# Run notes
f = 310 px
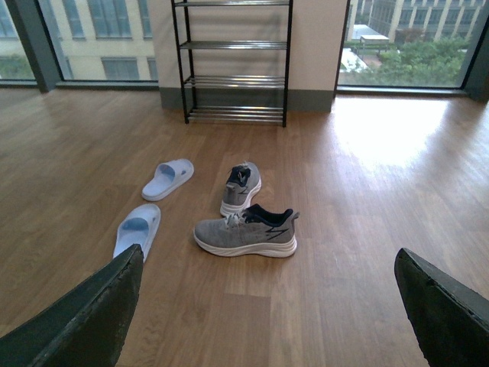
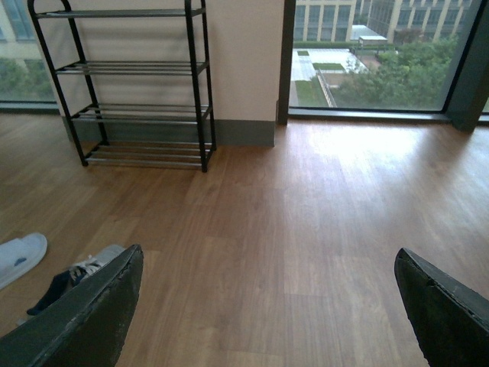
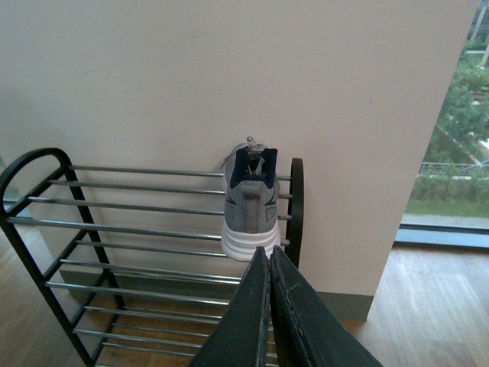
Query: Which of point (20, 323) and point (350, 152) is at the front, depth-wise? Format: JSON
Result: {"answer": "point (350, 152)"}
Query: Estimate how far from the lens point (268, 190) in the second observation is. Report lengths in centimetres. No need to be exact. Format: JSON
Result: {"answer_cm": 104}
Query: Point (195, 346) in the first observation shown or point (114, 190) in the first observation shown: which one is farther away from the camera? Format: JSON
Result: {"answer": "point (114, 190) in the first observation shown"}
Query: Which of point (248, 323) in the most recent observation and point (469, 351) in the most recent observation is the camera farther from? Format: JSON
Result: {"answer": "point (469, 351) in the most recent observation"}
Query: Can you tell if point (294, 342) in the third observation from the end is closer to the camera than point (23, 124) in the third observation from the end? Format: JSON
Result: {"answer": true}
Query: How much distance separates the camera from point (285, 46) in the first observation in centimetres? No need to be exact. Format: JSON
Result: {"answer_cm": 143}
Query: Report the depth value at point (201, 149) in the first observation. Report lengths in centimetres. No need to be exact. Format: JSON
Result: {"answer_cm": 129}
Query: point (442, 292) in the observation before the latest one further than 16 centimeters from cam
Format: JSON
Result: {"answer": false}
